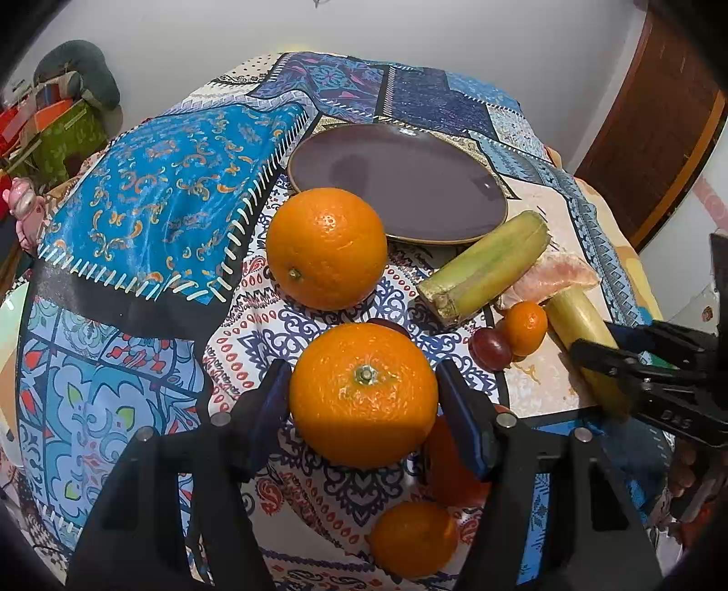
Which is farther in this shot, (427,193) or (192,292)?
(427,193)

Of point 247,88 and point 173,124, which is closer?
point 173,124

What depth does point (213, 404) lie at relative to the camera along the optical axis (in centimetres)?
10.4

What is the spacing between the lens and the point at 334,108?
326 mm

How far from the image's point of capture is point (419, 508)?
0.287 ft

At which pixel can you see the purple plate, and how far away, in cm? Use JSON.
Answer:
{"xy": [401, 182], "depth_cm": 23.6}

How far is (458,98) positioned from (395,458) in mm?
579

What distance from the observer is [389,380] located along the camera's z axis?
0.309 feet

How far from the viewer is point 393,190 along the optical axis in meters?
0.227

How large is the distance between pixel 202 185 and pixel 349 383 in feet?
0.620

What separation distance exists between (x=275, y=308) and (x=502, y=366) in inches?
5.23

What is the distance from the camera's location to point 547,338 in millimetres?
166

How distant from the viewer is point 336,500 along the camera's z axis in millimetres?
99

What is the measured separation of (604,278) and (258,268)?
1.143ft

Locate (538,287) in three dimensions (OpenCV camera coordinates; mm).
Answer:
(124, -4, 173)

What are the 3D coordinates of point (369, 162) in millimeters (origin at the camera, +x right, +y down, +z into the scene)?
(5, -124, 246)

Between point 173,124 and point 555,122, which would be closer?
point 173,124

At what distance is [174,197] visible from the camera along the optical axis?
0.166m

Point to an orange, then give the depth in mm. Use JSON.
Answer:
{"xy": [364, 395], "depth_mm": 90}
